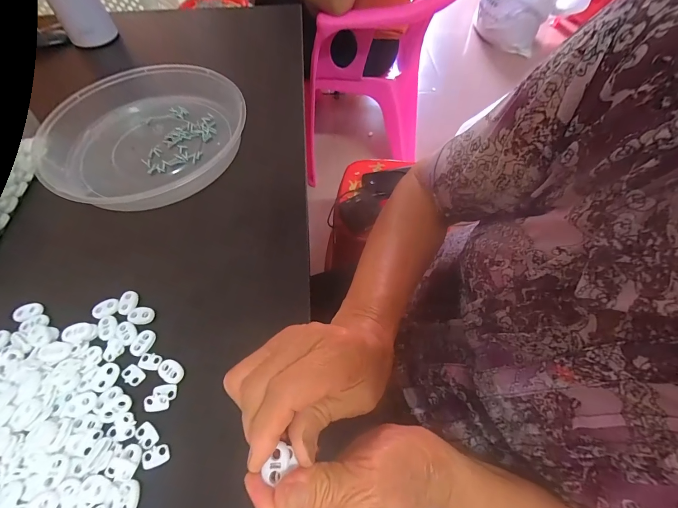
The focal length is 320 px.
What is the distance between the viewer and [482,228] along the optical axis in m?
0.291

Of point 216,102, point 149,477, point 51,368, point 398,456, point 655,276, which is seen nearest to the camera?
point 655,276

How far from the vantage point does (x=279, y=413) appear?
0.168 metres

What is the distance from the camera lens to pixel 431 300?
0.361 m

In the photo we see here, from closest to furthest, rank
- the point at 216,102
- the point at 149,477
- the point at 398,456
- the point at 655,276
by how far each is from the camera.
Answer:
the point at 655,276, the point at 398,456, the point at 149,477, the point at 216,102

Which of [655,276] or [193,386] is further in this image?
[193,386]

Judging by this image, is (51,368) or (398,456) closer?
(398,456)

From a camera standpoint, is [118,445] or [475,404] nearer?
[118,445]

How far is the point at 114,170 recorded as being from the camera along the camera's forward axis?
1.288 ft

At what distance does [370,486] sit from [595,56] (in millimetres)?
251

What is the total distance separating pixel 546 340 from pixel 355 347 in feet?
0.456

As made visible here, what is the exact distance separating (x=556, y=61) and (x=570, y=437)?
0.235 m

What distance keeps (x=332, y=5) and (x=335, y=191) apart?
0.634 m

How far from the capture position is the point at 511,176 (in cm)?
23.5

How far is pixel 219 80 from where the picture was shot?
1.426 feet

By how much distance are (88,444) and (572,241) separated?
0.365 m

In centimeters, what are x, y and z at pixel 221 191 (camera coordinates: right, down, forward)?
(-13.6, -7.3, 37.4)

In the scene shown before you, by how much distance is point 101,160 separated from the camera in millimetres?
399

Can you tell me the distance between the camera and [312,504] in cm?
16.4

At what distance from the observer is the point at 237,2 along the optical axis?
0.849 metres

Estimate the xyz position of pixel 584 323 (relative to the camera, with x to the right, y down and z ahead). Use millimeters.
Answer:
(150, 43, 197)

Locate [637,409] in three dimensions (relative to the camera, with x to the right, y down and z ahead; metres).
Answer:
(0.166, 0.087, 0.179)

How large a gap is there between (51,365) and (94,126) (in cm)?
31.9
